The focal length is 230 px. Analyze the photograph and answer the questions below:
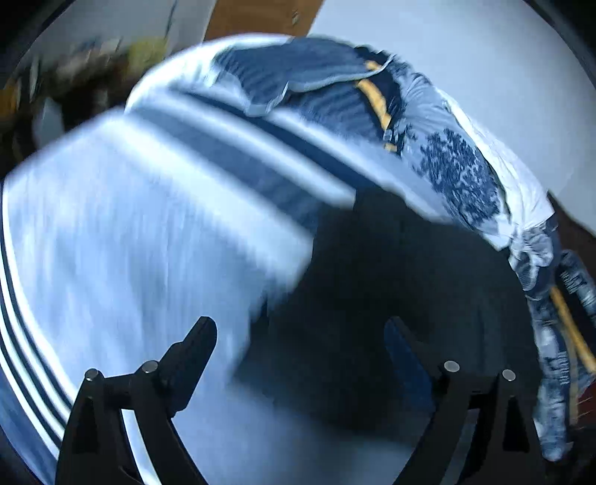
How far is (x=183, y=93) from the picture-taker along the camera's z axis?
1.424ft

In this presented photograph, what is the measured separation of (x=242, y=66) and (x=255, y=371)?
728 millimetres

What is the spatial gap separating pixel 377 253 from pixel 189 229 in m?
0.210

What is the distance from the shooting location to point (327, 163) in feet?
1.323

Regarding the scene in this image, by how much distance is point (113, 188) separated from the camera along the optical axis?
216 millimetres

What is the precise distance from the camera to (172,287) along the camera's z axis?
18.9 cm

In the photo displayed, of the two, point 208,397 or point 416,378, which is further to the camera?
point 208,397

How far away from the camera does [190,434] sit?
0.122 m

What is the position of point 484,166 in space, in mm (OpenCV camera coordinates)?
(563, -265, 475)

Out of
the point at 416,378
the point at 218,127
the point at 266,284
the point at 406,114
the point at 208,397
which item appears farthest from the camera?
the point at 406,114

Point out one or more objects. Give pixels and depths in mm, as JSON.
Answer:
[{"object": "black garment", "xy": [373, 291], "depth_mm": 220}]

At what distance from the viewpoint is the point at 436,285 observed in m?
0.233

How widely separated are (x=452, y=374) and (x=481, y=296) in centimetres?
27.2

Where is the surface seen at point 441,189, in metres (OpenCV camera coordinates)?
(0.443, -0.201, 0.576)

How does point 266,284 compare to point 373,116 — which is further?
point 373,116

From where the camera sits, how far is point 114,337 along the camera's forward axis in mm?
142

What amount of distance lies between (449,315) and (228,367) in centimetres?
24.4

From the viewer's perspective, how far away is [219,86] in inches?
19.73
